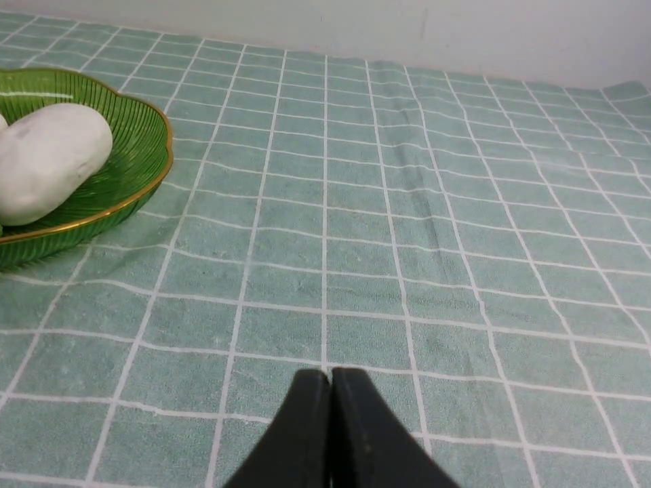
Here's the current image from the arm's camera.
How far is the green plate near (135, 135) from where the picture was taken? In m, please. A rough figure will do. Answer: 0.44 metres
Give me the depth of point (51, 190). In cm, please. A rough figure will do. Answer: 36 centimetres
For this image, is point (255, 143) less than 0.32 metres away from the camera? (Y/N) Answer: N
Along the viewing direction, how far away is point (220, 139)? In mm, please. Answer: 518 millimetres
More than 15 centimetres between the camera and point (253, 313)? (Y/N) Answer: Y
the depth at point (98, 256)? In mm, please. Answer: 365 millimetres
